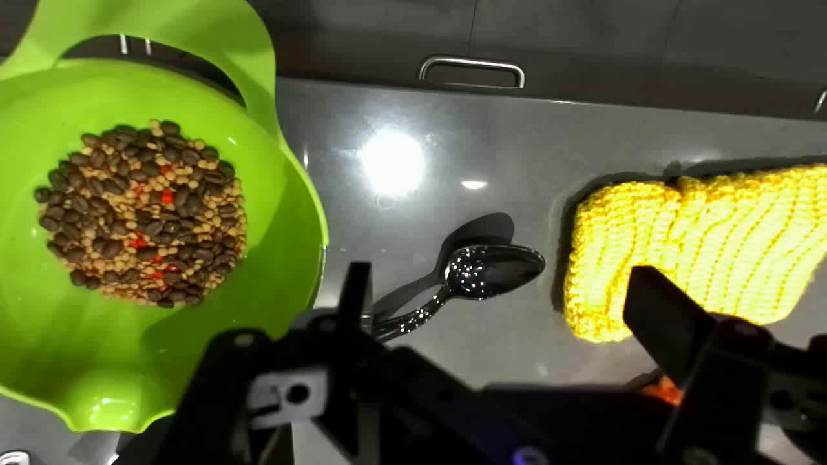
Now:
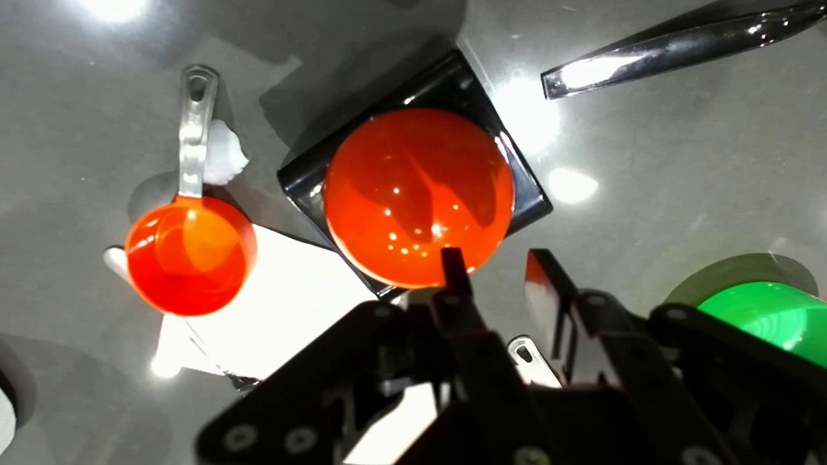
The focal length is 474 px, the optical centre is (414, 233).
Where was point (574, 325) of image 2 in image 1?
on the gripper
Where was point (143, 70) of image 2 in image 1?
out of view
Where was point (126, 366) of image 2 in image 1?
out of view
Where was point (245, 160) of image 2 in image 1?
out of view
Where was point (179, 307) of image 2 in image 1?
out of view
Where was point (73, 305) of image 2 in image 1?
out of view
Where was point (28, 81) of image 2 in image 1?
out of view
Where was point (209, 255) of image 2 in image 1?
out of view
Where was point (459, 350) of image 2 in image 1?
on the gripper
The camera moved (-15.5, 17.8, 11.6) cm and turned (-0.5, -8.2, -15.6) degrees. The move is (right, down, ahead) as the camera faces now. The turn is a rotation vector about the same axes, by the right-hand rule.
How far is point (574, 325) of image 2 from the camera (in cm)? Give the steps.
In image 1: it moves with the camera, so can't triangulate
Estimated depth: about 13.1 cm
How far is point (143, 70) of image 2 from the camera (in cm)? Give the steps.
In image 1: out of view, so can't triangulate
Estimated depth: about 27.8 cm
